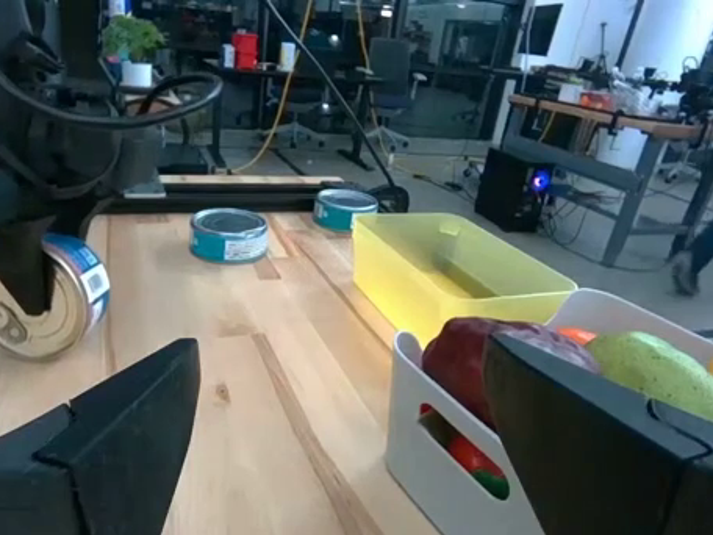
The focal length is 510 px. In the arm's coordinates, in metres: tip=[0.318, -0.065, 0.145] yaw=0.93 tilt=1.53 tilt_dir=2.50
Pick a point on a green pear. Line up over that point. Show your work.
Green pear: pixel (641, 362)
Going straight down, the gripper lands: below the image
Gap right in the image ≈ 0.155 m
Gap up in the image ≈ 0.110 m
Image right, in the arm's axes = (cos(yaw), sin(yaw)) = (cos(0.93), sin(0.93)) = (0.598, 0.802)
Image up, in the arm's axes = (-sin(yaw), cos(yaw)) = (-0.802, 0.598)
Move = gap right * image right + gap up * image up = 0.155 * (0.598, 0.802) + 0.110 * (-0.802, 0.598) = (0.004, 0.190) m
Target = tip + move = (0.318, -0.065) + (0.004, 0.190) = (0.322, 0.125) m
Distance to move = sqrt(0.004^2 + 0.190^2) = 0.190 m
Lined up to begin with (within 0.02 m)? 0.190 >= 0.02, so no
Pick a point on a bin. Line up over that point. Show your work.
Bin: pixel (416, 276)
Going straight down, the gripper lands: below the image
Gap right in the image ≈ 0.084 m
Gap up in the image ≈ 0.275 m
Image right, in the arm's axes = (cos(yaw), sin(yaw)) = (cos(0.93), sin(0.93)) = (0.598, 0.802)
Image up, in the arm's axes = (-sin(yaw), cos(yaw)) = (-0.802, 0.598)
Move = gap right * image right + gap up * image up = 0.084 * (0.598, 0.802) + 0.275 * (-0.802, 0.598) = (-0.170, 0.232) m
Target = tip + move = (0.318, -0.065) + (-0.170, 0.232) = (0.148, 0.167) m
Distance to move = sqrt((-0.170)^2 + 0.232^2) = 0.288 m
Lined up to begin with (within 0.02 m)? 0.288 >= 0.02, so no
